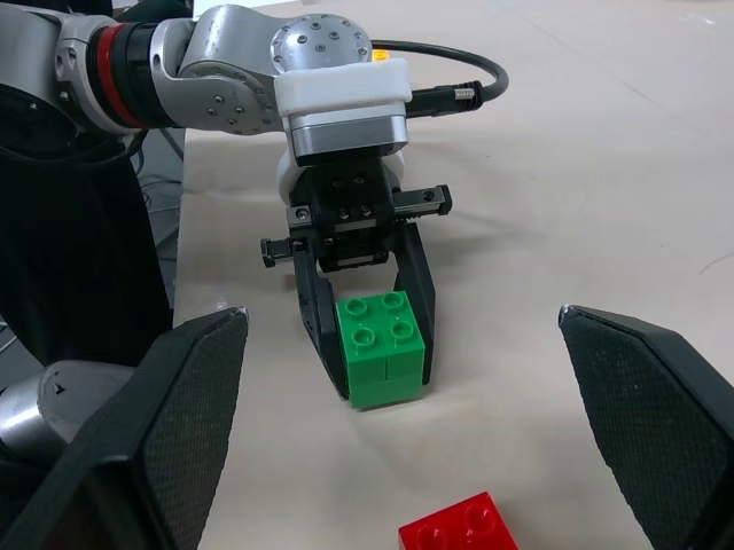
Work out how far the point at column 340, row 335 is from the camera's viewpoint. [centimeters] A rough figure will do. I'd estimate 19 centimeters.
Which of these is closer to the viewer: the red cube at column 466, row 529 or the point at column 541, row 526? The red cube at column 466, row 529.
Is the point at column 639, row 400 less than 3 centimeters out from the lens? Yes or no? No.
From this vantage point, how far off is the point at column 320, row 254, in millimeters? 218 millimeters, roughly.
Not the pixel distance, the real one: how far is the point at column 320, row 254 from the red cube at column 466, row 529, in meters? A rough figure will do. It's about 0.13 meters.
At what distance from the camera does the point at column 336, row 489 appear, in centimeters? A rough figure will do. Depth: 17 centimeters.
